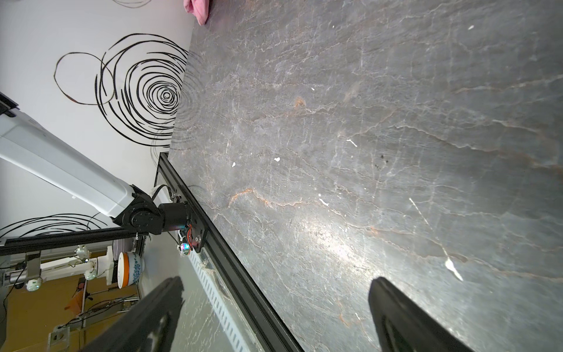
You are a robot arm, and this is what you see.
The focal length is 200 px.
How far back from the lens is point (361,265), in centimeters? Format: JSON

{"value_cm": 20.8}

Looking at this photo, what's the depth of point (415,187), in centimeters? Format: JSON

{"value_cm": 17.9}

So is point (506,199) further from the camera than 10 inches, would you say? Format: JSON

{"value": false}

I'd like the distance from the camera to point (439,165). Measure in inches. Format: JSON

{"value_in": 6.6}

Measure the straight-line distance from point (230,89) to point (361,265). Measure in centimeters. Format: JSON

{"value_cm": 37.2}

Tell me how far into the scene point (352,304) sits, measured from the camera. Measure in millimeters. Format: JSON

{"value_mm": 213}

